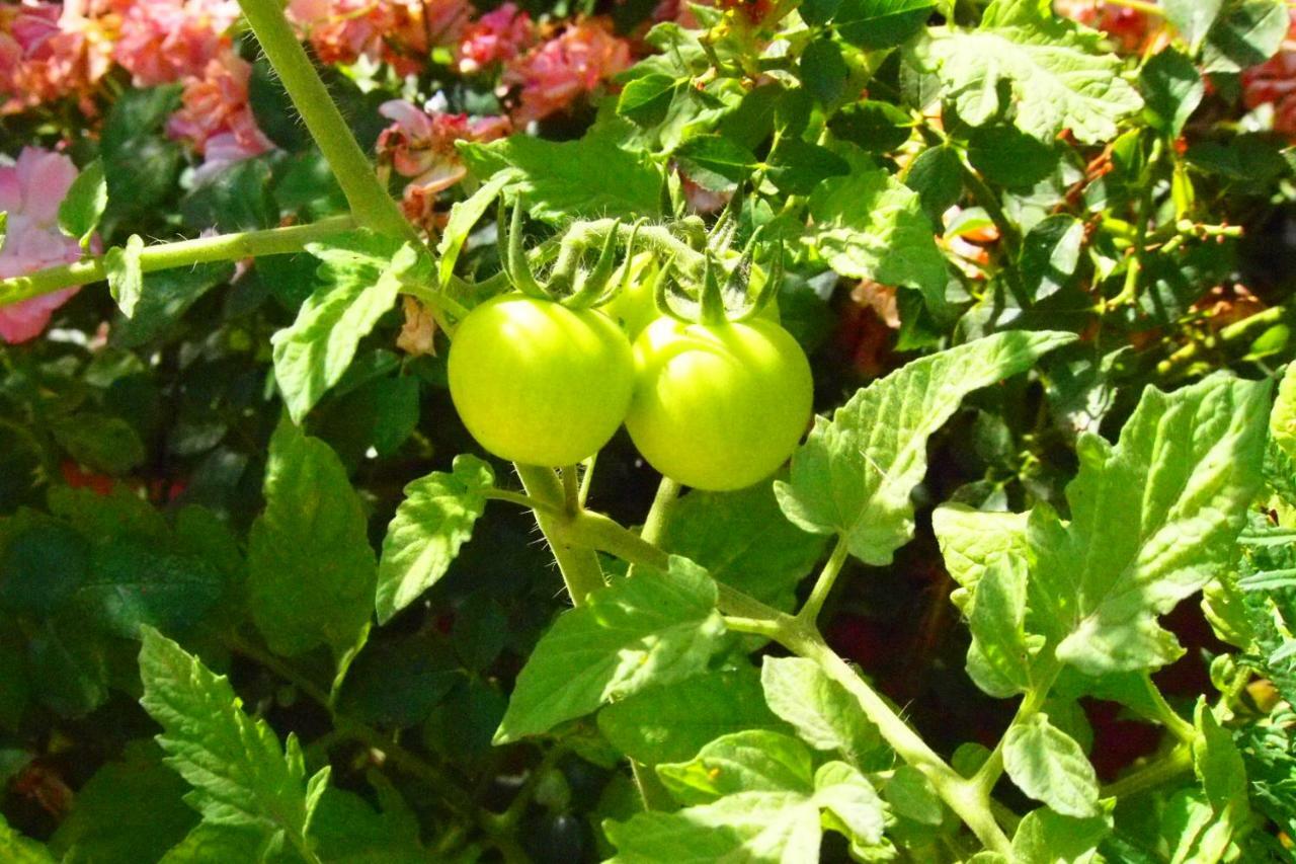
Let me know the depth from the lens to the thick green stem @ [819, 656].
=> About 39.9cm from the camera.
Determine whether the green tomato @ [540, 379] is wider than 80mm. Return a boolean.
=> false
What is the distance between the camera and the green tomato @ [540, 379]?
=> Maybe 37.6cm.
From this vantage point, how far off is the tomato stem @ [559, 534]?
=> It's 42.8cm away.
